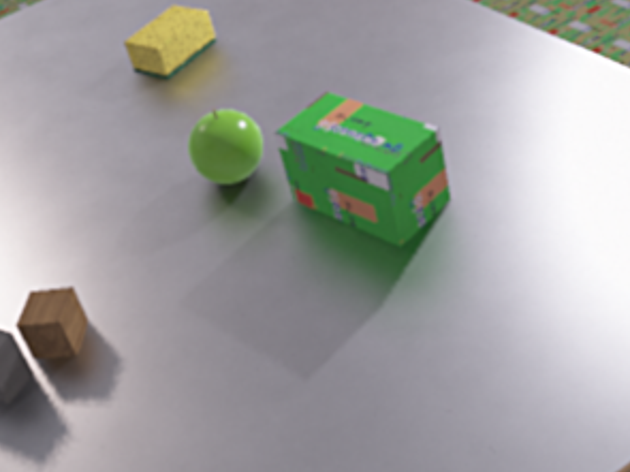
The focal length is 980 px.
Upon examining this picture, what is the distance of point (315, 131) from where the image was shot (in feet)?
2.59

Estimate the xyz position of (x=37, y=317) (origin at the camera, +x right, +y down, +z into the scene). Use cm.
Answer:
(-21.1, 6.1, 74.3)

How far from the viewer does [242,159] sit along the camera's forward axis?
0.85 meters

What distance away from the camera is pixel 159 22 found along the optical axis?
1.08 metres

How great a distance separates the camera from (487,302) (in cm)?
71.4

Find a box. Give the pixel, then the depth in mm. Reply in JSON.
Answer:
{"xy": [366, 167], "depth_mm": 741}

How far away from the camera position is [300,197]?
0.84 metres

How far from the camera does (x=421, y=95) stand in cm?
93.1

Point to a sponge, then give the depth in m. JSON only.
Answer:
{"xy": [169, 41], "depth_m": 1.039}

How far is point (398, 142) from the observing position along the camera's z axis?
75.6 centimetres

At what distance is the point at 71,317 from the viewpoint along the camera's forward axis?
754mm
